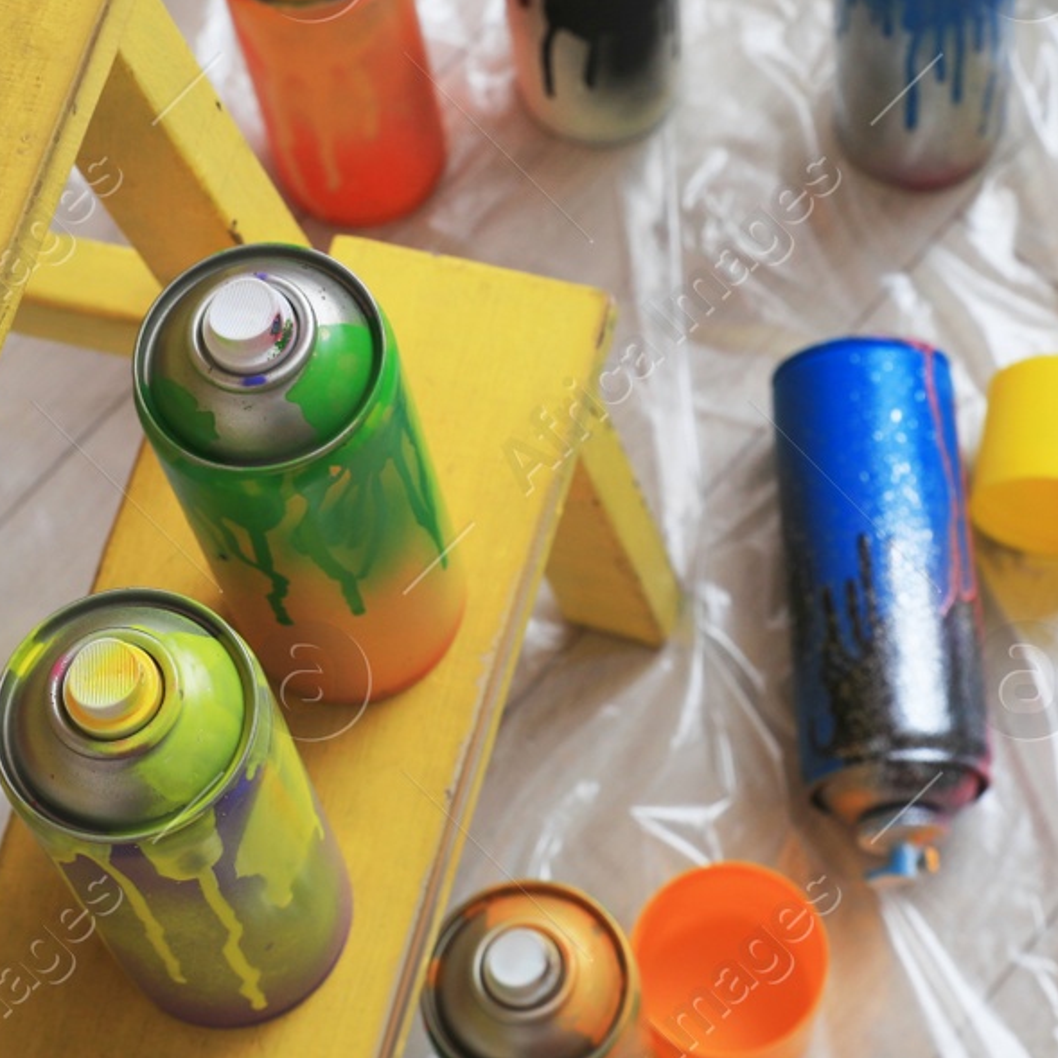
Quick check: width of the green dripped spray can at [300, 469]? 6.3 cm
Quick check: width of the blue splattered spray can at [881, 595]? 6.2 cm
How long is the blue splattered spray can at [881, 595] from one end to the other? 18.3 cm
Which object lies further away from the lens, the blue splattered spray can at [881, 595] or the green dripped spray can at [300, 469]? The blue splattered spray can
